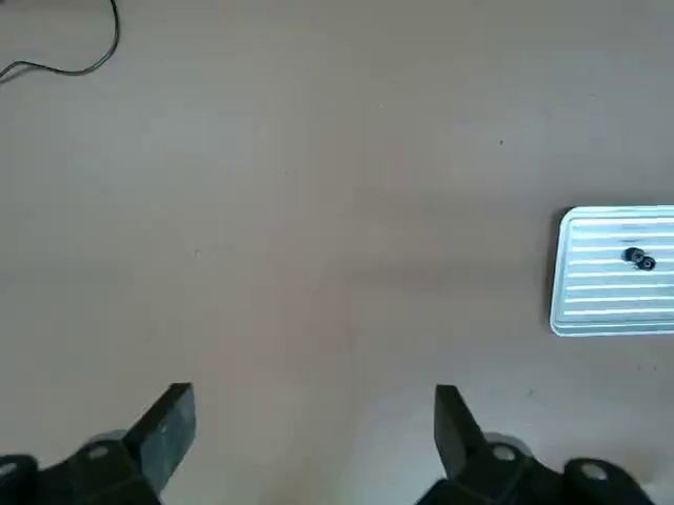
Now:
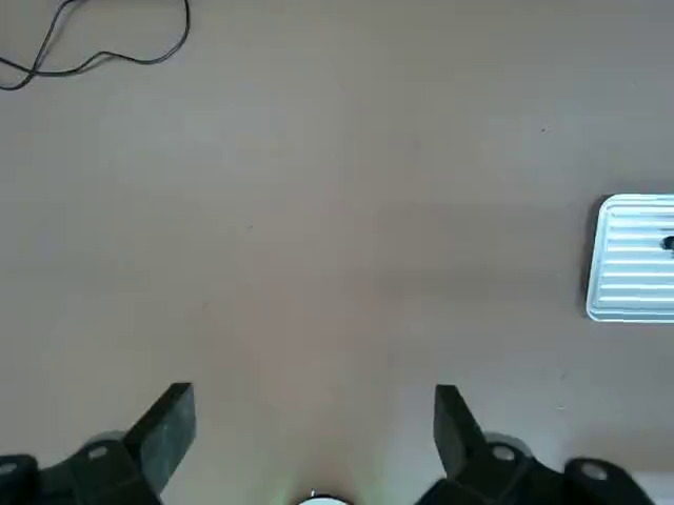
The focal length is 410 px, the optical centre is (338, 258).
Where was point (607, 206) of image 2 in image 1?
[568, 218]
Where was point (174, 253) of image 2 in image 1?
[115, 278]
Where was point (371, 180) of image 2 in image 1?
[324, 196]
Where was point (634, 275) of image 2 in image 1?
[597, 287]
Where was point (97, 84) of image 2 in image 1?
[17, 97]
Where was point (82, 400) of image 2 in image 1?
[19, 440]
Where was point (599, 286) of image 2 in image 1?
[563, 300]
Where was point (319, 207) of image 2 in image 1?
[270, 226]
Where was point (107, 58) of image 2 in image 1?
[27, 68]
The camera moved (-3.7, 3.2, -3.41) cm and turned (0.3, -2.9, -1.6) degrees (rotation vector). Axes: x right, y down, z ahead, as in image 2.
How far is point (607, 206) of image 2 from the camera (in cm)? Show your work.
In image 1: (568, 218)
Lens distortion: small
With the camera's turn undone = (568, 218) rotated by (-0.3, 2.9, 1.6) degrees = (597, 226)
Shift in y = 226 - 206 = 20 px
Pixels from centre = 226 - 258 = -32 px
Depth = (focal length * move down - pixels from centre * move ahead) / shift = (410 * 3.2 - (-32) * (-3.41)) / 20 = (1312 - 109.12) / 20 = 1202.88 / 20 = 60.1 cm
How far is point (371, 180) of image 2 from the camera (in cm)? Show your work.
In image 1: (324, 196)
Lens distortion: small
With the camera's turn undone = (324, 196) rotated by (-0.3, 2.9, 1.6) degrees = (346, 198)
Shift in x = 346 - 371 = -25 px
Pixels from centre = 346 - 338 = 8 px
Depth = (focal length * move right - pixels from centre * move ahead) / shift = (410 * (-3.7) - 8 * (-3.41)) / (-25) = (-1517 - (-27.28)) / (-25) = -1489.72 / (-25) = 59.6 cm
